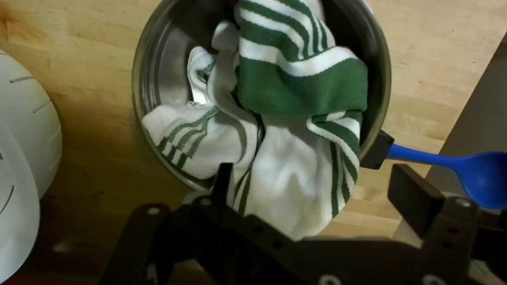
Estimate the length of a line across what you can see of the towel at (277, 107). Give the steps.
Real size ≈ 19.9 cm
Edge pixels: (195, 48), (358, 166)
Size in pixels = √((358 − 195)² + (166 − 48)²) = 201 px
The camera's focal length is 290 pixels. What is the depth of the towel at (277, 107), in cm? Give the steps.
Distance from the camera = focal length × real size ÷ size in pixels = 290 × 19.9 ÷ 201 = 28.7 cm
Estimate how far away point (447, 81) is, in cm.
36.8
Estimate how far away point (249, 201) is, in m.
0.265
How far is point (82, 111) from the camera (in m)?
0.354
